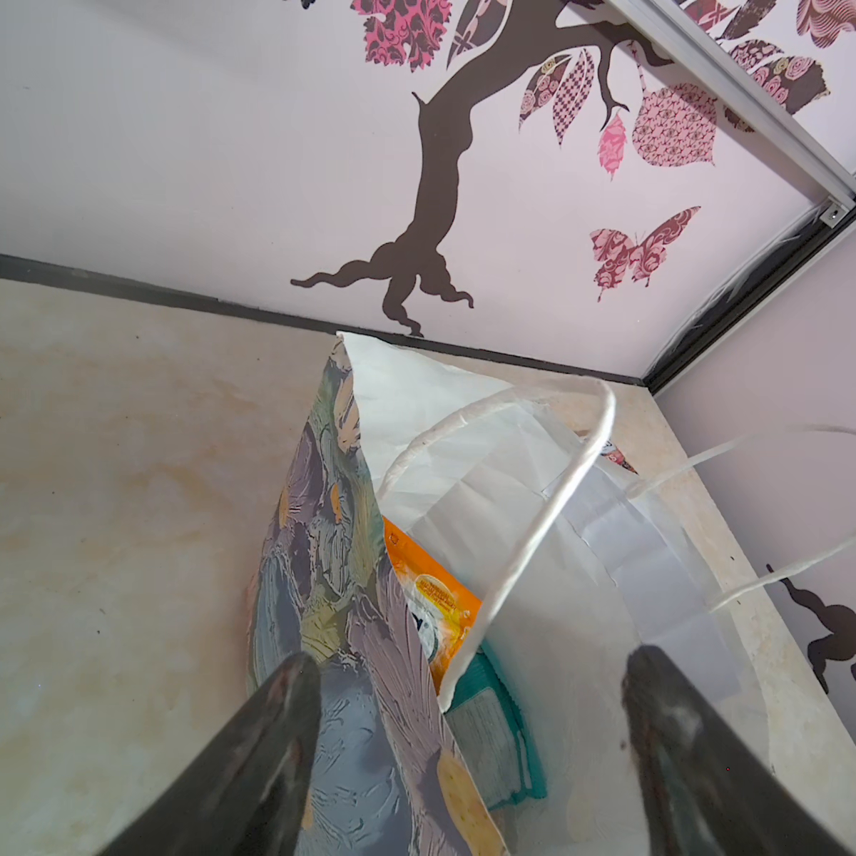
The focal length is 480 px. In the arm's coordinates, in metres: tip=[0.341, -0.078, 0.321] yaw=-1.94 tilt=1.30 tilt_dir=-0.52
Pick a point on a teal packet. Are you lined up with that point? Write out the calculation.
Teal packet: pixel (493, 712)
Spot straight below the gripper: (219, 852)
Error right in the image ≈ 0.132 m
Error up in the image ≈ 0.061 m
Image right, in the arm's axes = (cos(yaw), sin(yaw)) = (cos(-1.94), sin(-1.94)) = (-0.361, -0.933)
Image up, in the arm's axes = (-sin(yaw), cos(yaw)) = (0.933, -0.361)
Move = error right * image right + error up * image up = 0.132 * (-0.361, -0.933) + 0.061 * (0.933, -0.361) = (0.009, -0.145) m
Goal = tip + move = (0.341, -0.078) + (0.009, -0.145) = (0.350, -0.223) m
Length of the move = sqrt(0.009^2 + (-0.145)^2) = 0.145 m
Lined up (within 0.02 m)? 0.145 >= 0.02, so no
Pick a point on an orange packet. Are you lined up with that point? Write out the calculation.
Orange packet: pixel (438, 599)
Spot straight below the gripper: (219, 852)
Error right in the image ≈ 0.057 m
Error up in the image ≈ 0.085 m
Image right, in the arm's axes = (cos(yaw), sin(yaw)) = (cos(-1.94), sin(-1.94)) = (-0.361, -0.933)
Image up, in the arm's axes = (-sin(yaw), cos(yaw)) = (0.933, -0.361)
Move = error right * image right + error up * image up = 0.057 * (-0.361, -0.933) + 0.085 * (0.933, -0.361) = (0.059, -0.084) m
Goal = tip + move = (0.341, -0.078) + (0.059, -0.084) = (0.400, -0.162) m
Length of the move = sqrt(0.059^2 + (-0.084)^2) = 0.103 m
Lined up (within 0.02 m)? 0.103 >= 0.02, so no
